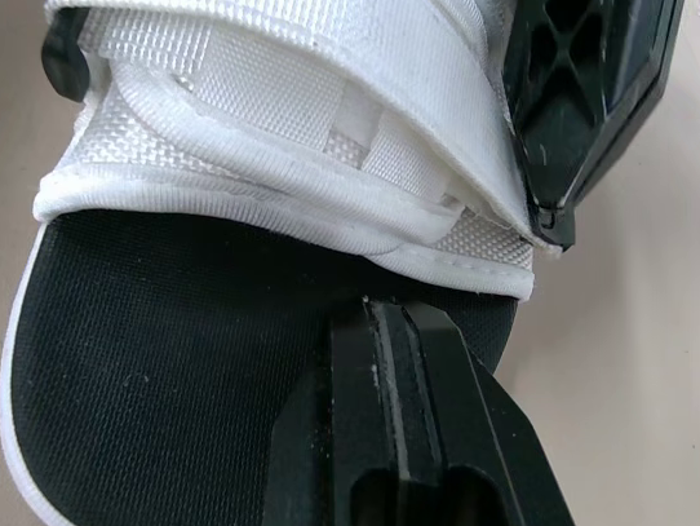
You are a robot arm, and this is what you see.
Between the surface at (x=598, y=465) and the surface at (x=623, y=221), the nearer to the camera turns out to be the surface at (x=598, y=465).
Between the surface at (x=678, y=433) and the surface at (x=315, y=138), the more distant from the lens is the surface at (x=678, y=433).
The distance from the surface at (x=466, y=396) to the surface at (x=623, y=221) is 141mm.
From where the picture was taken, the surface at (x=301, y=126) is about 76mm away.
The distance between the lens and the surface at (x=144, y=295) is 85mm.
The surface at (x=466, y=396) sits 63mm from the camera.
